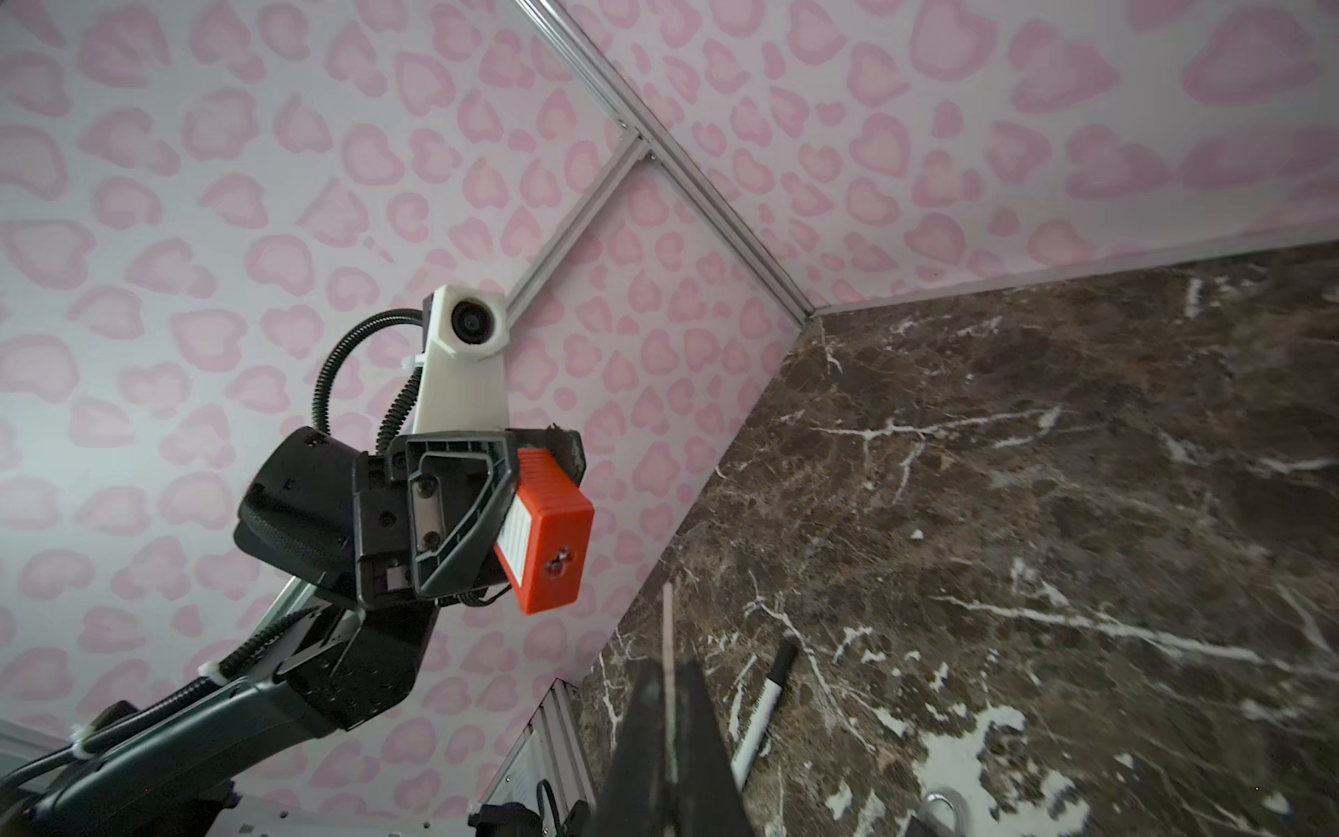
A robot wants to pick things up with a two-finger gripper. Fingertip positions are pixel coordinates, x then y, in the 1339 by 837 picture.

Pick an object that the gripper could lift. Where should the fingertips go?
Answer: [[753, 687], [796, 716]]

